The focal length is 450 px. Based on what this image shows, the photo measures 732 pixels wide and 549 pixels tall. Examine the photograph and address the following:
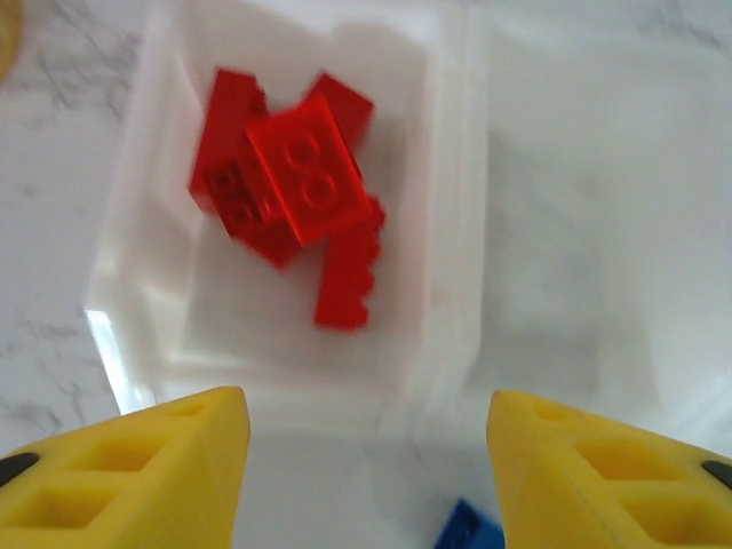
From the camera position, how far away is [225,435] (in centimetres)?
8.2

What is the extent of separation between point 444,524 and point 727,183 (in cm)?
19.9

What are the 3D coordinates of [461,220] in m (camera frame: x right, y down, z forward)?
(0.036, -0.019, 0.166)

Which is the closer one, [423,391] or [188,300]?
[423,391]

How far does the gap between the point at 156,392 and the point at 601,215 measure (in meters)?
0.248

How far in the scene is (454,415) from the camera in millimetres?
186

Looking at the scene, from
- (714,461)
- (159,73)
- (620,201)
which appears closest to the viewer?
(714,461)

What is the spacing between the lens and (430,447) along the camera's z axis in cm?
22.5

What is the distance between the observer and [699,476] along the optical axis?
2.37 inches

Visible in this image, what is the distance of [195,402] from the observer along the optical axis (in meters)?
0.083

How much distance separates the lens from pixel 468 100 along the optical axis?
0.576 ft

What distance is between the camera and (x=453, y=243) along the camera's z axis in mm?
164

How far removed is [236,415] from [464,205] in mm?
115

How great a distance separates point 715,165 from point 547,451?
0.185m

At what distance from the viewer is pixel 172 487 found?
0.202ft

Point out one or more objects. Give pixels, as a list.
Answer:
- clear bin (127,343)

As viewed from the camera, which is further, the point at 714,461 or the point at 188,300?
the point at 188,300

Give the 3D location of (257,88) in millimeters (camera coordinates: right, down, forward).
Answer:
(-52, -89, 216)
